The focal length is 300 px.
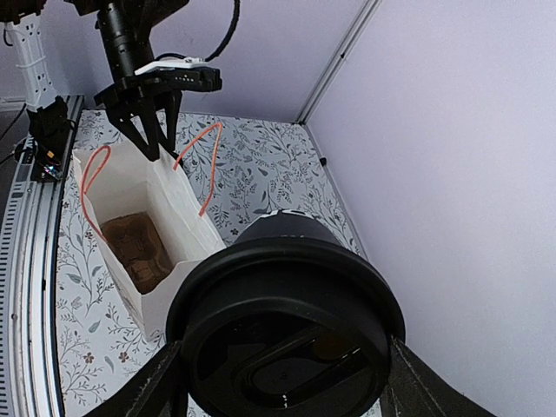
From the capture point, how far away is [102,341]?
0.408 meters

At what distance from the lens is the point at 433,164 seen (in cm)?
58.2

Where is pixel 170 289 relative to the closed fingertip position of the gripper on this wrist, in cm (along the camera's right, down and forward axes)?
(-11.5, 3.5, 19.5)

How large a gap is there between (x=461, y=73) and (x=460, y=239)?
34.8 centimetres

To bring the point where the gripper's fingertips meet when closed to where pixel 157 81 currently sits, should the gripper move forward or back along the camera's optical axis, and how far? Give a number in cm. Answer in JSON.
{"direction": "forward", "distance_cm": 18.1}

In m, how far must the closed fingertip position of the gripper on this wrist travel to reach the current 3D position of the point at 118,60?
0.335

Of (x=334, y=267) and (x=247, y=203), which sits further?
(x=247, y=203)

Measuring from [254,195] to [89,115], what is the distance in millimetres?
505

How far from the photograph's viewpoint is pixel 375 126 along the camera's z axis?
733 mm

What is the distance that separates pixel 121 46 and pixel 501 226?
2.143 ft

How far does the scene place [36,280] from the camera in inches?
15.91

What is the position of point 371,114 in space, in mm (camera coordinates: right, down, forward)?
(247, -247, 743)

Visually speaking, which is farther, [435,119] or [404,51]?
[404,51]

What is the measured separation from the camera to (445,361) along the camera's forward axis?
1.735 feet

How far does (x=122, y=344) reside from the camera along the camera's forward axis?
16.58 inches

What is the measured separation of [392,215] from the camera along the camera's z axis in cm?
69.2

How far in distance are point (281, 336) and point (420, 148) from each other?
639mm

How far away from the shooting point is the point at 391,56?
0.663 metres

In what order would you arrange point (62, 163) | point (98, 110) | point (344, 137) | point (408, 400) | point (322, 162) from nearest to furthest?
point (408, 400) < point (62, 163) < point (98, 110) < point (344, 137) < point (322, 162)

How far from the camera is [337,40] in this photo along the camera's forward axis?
787mm

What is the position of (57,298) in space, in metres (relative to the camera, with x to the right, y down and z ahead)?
(-0.395, 0.164, 0.409)

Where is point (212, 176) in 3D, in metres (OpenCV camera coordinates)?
(-0.161, -0.072, 0.698)

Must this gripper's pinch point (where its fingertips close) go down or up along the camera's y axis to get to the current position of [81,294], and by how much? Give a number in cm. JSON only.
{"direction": "down", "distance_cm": 10.5}

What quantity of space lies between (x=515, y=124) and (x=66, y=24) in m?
1.008

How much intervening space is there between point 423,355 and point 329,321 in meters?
0.683

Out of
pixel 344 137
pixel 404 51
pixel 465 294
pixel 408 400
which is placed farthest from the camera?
pixel 344 137

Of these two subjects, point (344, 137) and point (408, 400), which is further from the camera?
point (344, 137)
